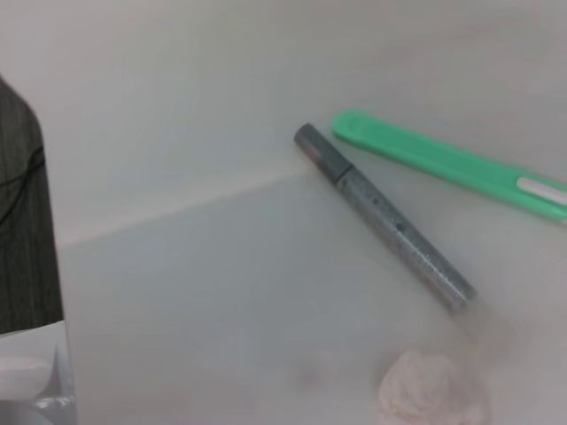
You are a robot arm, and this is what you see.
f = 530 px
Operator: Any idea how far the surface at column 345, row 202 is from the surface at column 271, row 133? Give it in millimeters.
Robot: ~53 mm
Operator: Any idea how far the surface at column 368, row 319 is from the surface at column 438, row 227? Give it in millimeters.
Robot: ~54 mm
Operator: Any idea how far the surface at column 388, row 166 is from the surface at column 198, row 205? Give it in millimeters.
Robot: ~95 mm
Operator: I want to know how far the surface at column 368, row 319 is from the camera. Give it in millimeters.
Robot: Somewhere near 242 mm.
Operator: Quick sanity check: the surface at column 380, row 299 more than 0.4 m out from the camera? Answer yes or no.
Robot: no
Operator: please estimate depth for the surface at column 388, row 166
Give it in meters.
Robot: It's about 0.261 m away.
